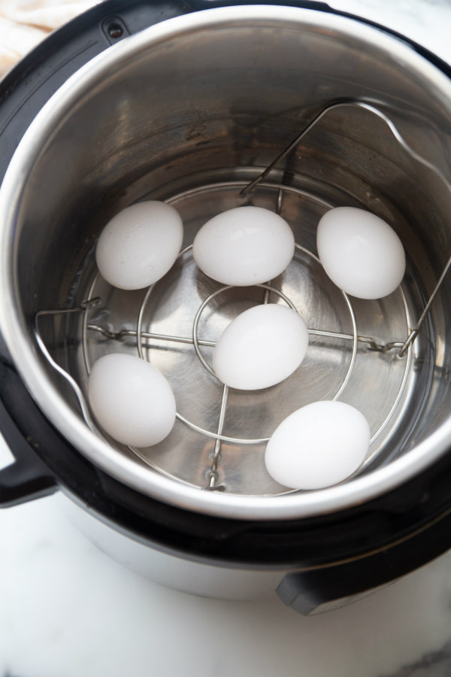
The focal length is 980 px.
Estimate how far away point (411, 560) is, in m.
0.454
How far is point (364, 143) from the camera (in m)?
0.543
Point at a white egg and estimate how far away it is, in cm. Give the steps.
Pixel: (318, 445)
Endpoints: (267, 471), (366, 421)
Apparent size = sqrt((366 - 267)**2 + (471 - 421)**2) = 111 px
Actual size ~ 5.6 cm
Distance from the camera = focal length * actual size / apparent size = 980 * 5.6 / 111 = 49.4 cm
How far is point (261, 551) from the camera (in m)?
0.432
